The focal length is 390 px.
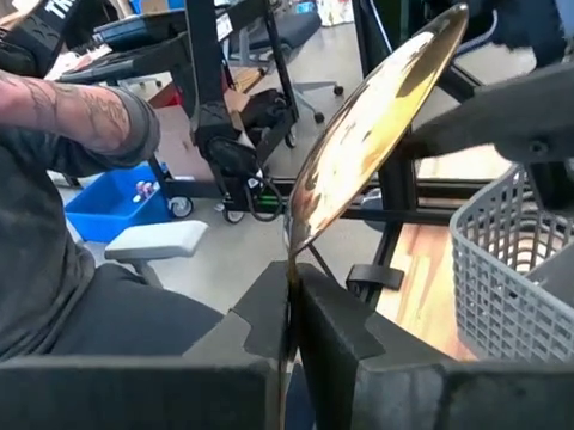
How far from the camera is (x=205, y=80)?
0.560 metres

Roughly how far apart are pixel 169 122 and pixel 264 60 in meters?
0.882

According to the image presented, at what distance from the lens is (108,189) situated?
222.3 centimetres

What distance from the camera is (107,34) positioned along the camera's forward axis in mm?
1316

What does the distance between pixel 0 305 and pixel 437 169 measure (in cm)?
65.7

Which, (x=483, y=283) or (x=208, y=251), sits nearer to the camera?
(x=483, y=283)

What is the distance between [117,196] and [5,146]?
180.8 cm

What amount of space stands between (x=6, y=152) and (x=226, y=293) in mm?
1090

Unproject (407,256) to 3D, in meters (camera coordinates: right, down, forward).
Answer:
(0.139, 0.048, 0.467)

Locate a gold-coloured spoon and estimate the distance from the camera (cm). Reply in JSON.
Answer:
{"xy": [372, 131], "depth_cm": 8.6}

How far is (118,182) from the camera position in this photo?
2.264m

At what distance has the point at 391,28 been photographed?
35.6 centimetres

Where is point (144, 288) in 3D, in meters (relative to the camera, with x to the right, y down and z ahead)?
(-0.259, 0.133, 0.686)

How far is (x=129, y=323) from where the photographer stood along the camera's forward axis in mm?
597

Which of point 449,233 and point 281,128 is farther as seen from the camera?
point 281,128

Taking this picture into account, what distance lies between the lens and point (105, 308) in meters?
0.609

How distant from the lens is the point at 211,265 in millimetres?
1710

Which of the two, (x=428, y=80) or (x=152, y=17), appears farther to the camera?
(x=152, y=17)
